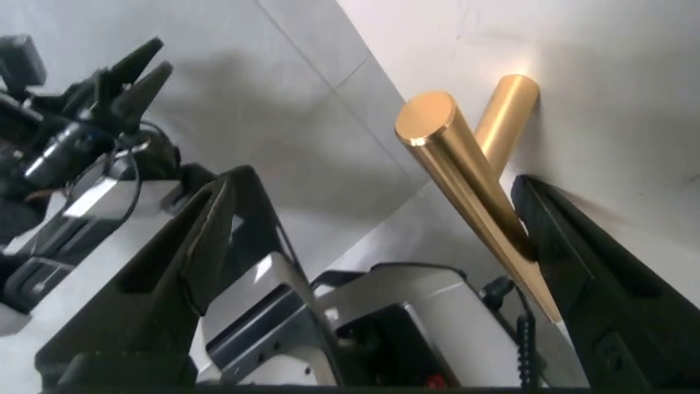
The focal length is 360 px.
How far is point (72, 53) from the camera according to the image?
0.510m

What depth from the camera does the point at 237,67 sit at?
56.9 centimetres

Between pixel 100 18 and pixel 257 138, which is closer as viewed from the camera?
pixel 100 18

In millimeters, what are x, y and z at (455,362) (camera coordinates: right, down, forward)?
(196, 306, 649)

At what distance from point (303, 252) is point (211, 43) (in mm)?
552

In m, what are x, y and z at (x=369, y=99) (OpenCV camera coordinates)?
(0.039, -0.183, 0.679)

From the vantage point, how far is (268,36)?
1.808ft

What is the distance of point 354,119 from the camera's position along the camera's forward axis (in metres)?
0.703

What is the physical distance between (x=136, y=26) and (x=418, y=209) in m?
0.663

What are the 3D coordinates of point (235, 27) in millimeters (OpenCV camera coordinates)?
(-167, -248, 528)

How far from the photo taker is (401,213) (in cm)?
90.2

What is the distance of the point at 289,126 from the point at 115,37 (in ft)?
0.958

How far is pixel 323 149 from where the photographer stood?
0.728 m

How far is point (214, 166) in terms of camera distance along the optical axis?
67.6cm

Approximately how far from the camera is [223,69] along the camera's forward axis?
0.565 meters

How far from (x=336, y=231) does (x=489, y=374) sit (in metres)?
0.456

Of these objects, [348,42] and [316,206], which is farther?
[316,206]

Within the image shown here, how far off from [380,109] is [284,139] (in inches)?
7.66

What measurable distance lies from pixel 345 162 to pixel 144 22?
423 mm

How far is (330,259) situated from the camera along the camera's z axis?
0.982 metres
